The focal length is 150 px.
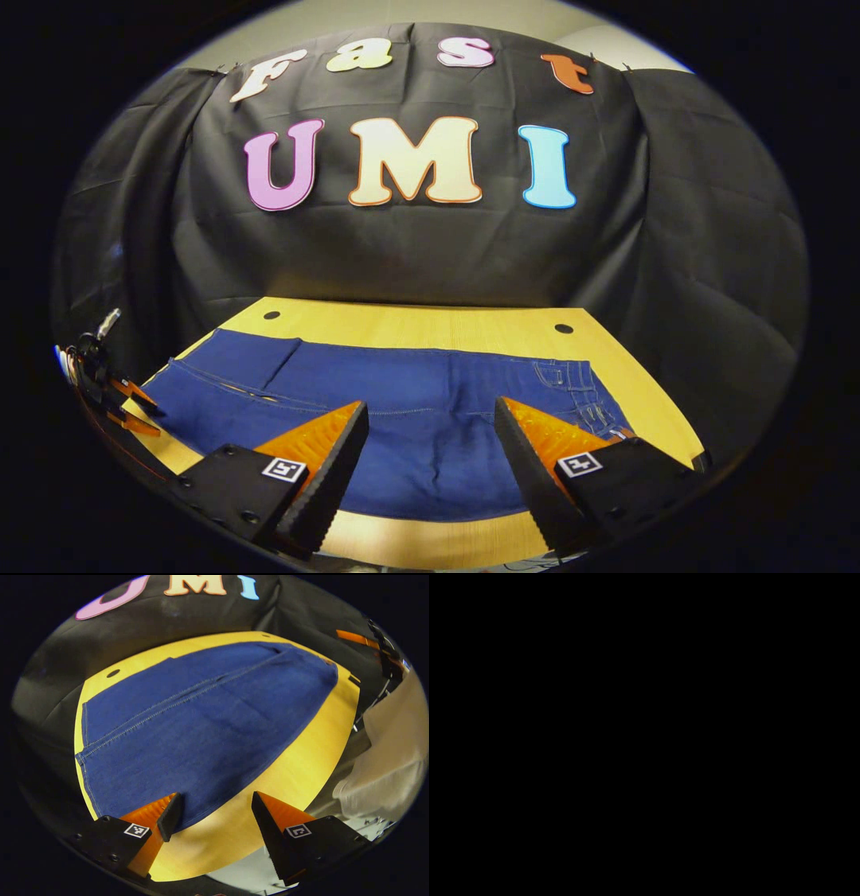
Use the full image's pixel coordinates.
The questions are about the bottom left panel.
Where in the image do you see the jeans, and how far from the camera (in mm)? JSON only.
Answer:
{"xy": [200, 726], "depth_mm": 205}

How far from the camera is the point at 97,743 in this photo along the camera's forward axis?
192mm

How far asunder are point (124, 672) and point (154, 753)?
14.63 inches

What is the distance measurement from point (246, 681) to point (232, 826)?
0.955ft

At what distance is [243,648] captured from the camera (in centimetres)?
38.4

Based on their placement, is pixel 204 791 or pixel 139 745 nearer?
pixel 204 791

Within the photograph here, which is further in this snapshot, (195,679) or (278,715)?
(195,679)

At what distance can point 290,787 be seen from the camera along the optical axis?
15.1 cm

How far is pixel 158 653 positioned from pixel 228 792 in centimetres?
55.3

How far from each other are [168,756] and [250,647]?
468mm

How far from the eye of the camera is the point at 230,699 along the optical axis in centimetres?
24.0

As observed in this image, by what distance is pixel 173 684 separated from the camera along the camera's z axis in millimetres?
277

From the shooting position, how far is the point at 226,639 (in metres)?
0.505

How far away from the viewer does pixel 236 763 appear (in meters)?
0.171

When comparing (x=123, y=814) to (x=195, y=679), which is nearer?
(x=123, y=814)

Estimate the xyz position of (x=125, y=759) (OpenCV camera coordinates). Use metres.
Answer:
(-0.129, 0.038, 0.174)

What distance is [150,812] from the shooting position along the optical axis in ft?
0.314

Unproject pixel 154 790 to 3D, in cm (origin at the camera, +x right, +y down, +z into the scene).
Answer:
(-7.3, 7.5, 15.1)
